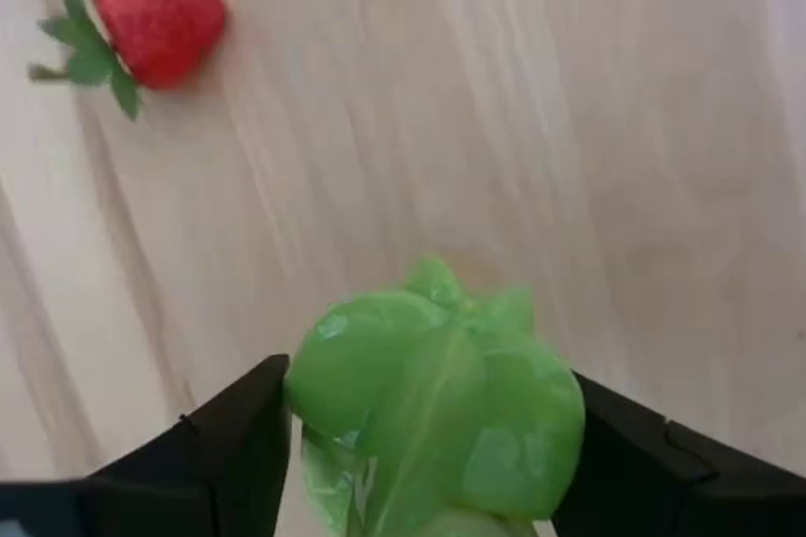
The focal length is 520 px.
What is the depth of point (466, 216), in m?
0.152
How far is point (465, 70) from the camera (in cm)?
14.5
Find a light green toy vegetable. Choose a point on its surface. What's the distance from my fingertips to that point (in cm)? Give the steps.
Where the fingertips would meet: at (405, 375), depth: about 10.9 cm
Light green toy vegetable: at (434, 395), depth: about 7.7 cm
Forward = object depth - fingertip depth = 7.7 - 10.9 = -3.2 cm
Right of the fingertips: about 0.1 cm
Down from the fingertips: about -0.2 cm
Straight-line distance = sqrt(forward^2 + right^2 + down^2) = sqrt((-3.2)^2 + 0.1^2 + (-0.2)^2) = 3.2 cm
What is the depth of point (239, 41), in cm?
15.7
